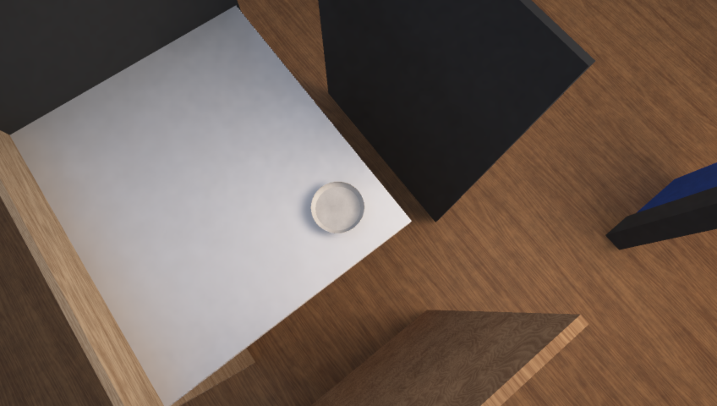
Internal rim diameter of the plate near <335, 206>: 0.160 meters
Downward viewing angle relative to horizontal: 74 deg
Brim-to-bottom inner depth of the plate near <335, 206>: 0.016 meters
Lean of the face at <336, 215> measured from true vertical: 90 deg
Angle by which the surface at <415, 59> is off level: 90 deg
